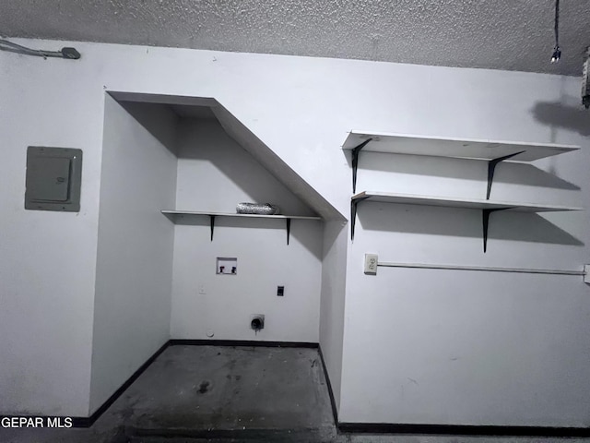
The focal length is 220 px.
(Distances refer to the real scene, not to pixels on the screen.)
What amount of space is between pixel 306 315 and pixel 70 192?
203 centimetres

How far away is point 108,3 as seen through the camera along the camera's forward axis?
1045mm

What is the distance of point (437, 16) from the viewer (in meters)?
1.02

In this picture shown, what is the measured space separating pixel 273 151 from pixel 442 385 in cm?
174

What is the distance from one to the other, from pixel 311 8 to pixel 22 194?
188 cm

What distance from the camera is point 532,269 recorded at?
52.6 inches

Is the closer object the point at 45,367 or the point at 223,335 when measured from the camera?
the point at 45,367

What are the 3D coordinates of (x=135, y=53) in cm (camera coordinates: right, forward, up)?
(-94, 129, 99)

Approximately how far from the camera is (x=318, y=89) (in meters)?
1.31

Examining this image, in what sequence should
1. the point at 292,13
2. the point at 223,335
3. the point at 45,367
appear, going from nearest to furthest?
the point at 292,13 < the point at 45,367 < the point at 223,335

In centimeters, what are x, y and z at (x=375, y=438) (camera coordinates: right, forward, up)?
(48, 130, -128)

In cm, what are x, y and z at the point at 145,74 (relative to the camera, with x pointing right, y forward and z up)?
(-89, 130, 87)

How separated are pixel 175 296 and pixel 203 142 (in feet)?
5.09

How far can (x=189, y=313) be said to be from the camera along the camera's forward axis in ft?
7.11

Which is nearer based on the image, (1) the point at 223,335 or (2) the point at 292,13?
(2) the point at 292,13

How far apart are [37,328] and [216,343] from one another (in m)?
1.29

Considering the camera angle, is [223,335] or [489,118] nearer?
[489,118]

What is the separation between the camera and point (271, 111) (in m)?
1.30

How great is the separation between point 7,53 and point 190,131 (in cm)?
111

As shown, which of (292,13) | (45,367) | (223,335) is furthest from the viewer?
(223,335)

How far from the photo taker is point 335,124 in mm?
1309

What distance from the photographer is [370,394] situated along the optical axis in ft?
4.31

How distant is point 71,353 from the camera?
1.30 meters
